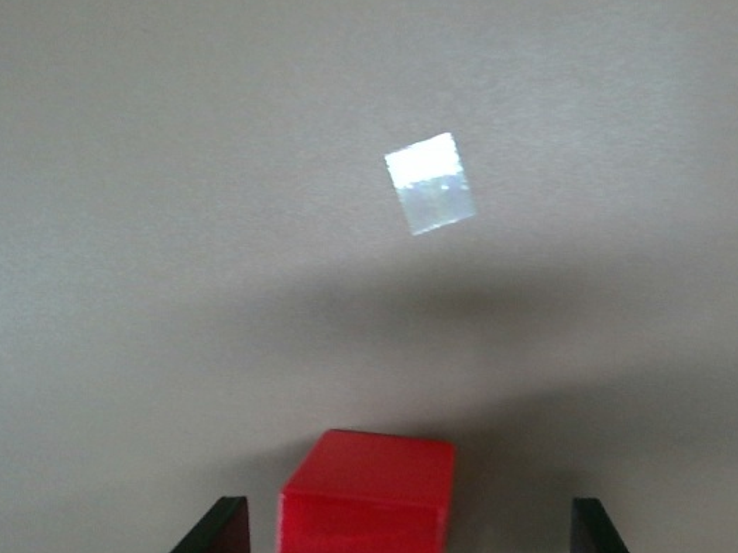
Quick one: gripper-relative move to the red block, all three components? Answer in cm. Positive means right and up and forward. [-1.4, 0.4, -0.4]
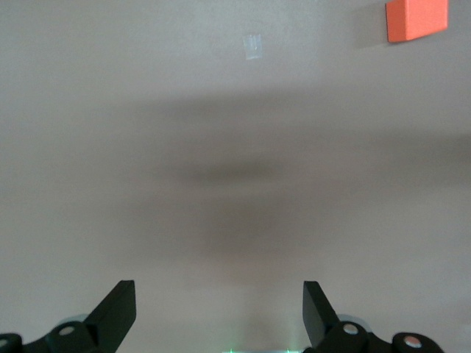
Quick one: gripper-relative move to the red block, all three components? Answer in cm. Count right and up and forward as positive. [22.4, 24.2, 20.3]
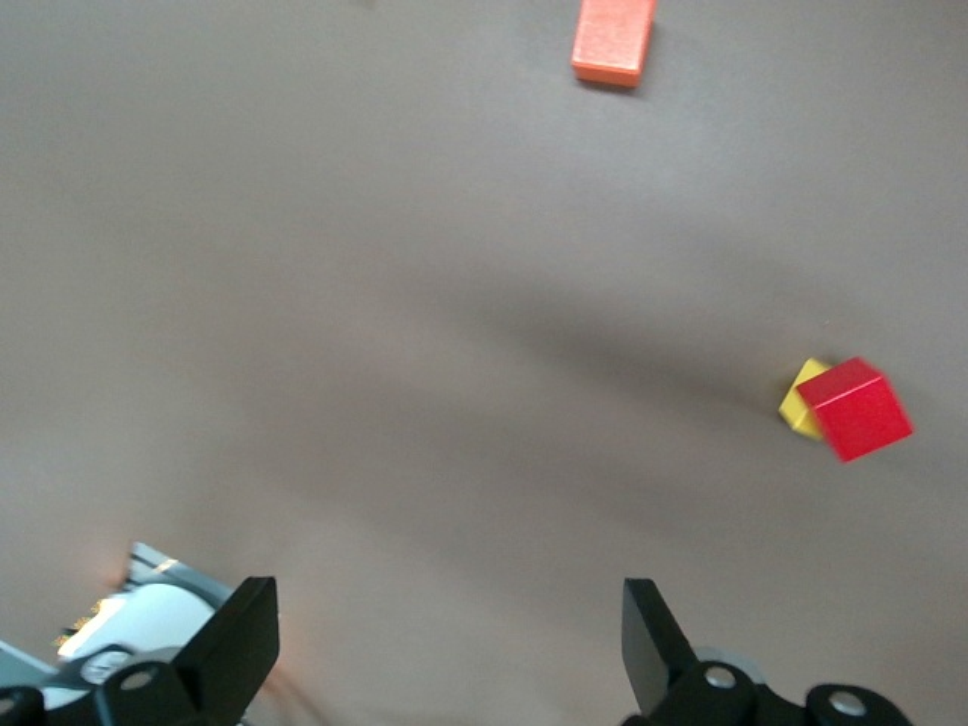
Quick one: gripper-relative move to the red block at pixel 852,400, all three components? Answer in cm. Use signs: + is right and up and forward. [25.4, 2.2, 23.0]
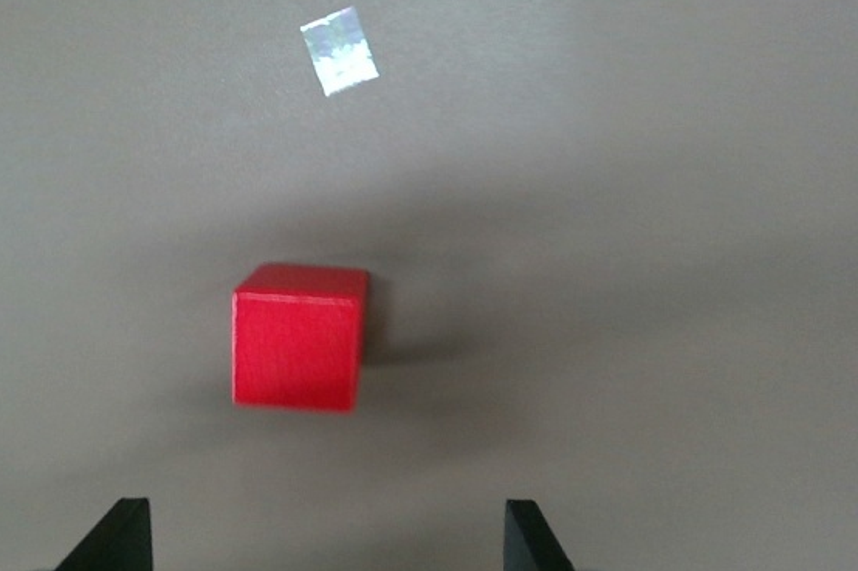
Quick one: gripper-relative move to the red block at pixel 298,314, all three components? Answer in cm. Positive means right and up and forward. [-1.6, 4.6, 7.0]
